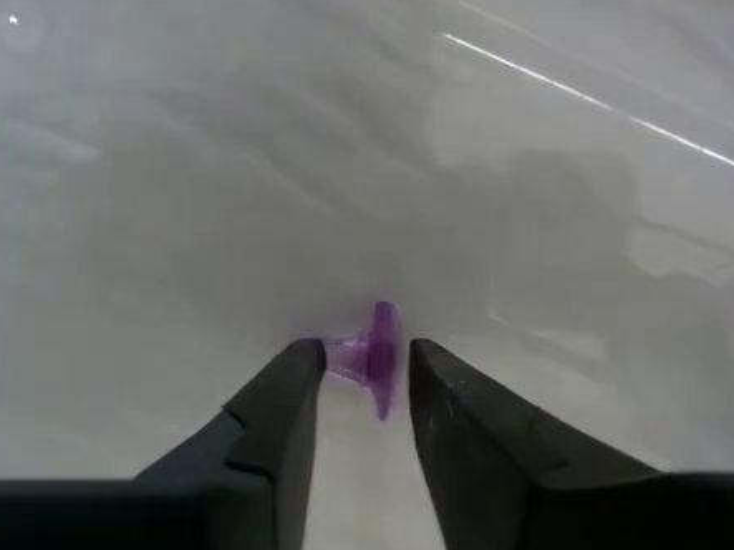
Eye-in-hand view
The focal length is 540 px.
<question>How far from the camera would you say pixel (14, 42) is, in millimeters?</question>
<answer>86 millimeters.</answer>
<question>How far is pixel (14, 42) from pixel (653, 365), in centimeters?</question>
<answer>13.4 centimeters.</answer>
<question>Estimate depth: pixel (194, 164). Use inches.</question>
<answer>3.7 inches.</answer>
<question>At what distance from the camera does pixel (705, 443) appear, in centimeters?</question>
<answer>12.1 centimeters.</answer>
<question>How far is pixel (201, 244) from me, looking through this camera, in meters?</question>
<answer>0.099 meters.</answer>
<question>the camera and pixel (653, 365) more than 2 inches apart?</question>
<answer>Yes.</answer>
